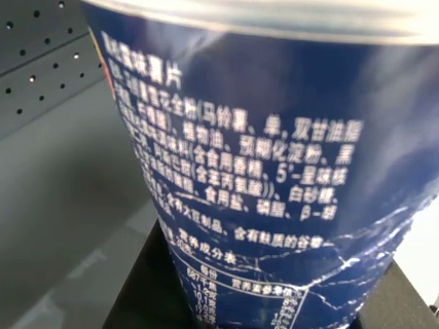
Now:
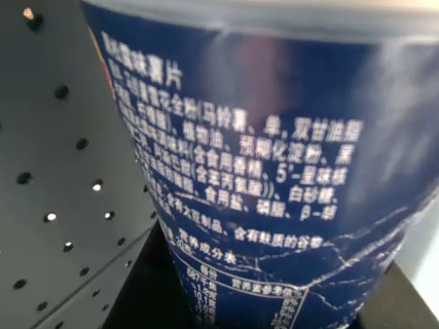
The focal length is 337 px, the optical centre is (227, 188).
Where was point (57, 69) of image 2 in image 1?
out of view
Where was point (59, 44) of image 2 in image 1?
out of view
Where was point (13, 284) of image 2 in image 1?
out of view
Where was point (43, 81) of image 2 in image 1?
out of view
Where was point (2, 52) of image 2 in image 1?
out of view
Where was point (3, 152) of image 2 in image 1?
out of view
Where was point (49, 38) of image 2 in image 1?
out of view
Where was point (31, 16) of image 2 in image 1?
out of view
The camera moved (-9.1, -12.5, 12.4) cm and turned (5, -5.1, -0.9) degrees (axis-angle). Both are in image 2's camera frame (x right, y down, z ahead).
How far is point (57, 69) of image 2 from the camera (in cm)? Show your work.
Same point in image 1: out of view, so can't triangulate
Depth by eye ≈ 11.1 cm
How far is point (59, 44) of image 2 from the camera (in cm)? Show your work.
Same point in image 1: out of view, so can't triangulate
Depth by eye ≈ 10.8 cm
